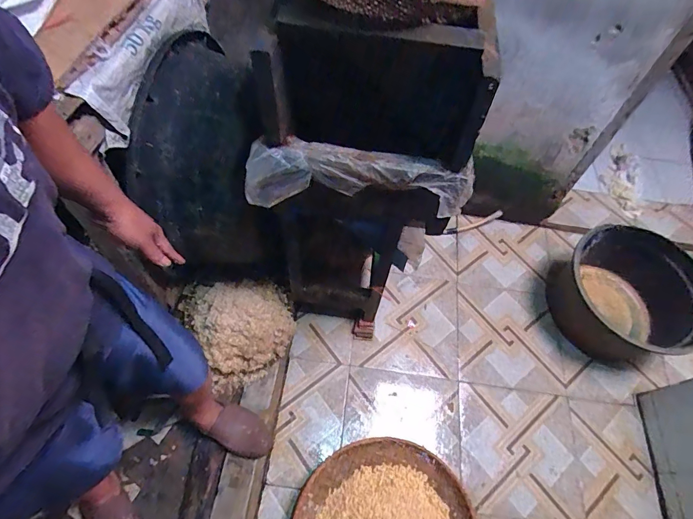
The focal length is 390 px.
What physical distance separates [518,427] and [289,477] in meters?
0.819

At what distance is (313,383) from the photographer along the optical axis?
1391mm

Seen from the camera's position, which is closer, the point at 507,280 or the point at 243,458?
the point at 243,458

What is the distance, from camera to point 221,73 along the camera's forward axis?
3.220 feet

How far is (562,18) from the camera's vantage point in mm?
1066

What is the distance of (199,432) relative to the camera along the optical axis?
115.0 cm

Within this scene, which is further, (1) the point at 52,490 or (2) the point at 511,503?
(2) the point at 511,503

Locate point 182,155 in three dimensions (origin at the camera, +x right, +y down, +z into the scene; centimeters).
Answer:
(-38.8, -24.6, 92.2)

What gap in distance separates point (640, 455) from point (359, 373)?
1.042 m

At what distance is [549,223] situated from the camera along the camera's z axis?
1.752m

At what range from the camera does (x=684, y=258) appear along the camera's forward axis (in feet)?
4.610

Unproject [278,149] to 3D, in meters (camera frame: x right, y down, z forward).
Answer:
(-0.123, -0.201, 0.708)

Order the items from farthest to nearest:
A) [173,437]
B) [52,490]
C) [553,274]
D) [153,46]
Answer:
[553,274]
[173,437]
[153,46]
[52,490]

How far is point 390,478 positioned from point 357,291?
1.973 ft

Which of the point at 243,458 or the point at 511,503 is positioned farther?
the point at 511,503

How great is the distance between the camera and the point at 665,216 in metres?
1.781

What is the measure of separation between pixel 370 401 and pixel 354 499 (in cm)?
30.2

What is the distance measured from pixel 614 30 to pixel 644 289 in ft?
3.383

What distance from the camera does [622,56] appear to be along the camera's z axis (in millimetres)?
1098

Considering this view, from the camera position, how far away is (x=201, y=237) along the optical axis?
1.006 meters

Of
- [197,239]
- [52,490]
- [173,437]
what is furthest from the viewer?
[173,437]

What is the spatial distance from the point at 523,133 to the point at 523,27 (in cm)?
38.2

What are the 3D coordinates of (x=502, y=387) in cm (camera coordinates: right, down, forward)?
(57.9, 47.5, 144.3)
